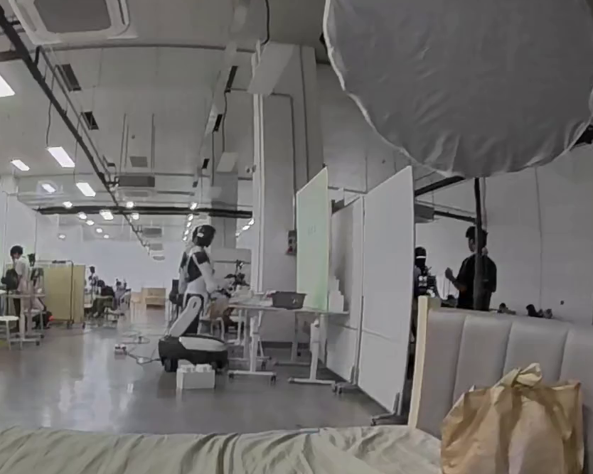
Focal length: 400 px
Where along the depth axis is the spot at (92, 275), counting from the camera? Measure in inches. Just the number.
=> 253.9
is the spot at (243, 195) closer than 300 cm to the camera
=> no
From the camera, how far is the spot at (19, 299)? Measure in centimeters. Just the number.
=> 499.1
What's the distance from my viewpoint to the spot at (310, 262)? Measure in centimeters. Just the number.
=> 439.8
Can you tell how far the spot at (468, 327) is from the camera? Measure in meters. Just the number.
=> 0.985
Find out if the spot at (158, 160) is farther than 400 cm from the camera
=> yes
